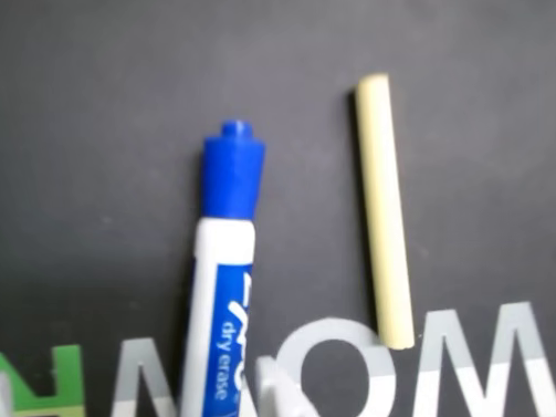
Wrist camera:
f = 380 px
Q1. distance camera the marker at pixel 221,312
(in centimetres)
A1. About 10.2 centimetres.

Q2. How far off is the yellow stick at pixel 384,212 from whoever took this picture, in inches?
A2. About 4.4 inches.

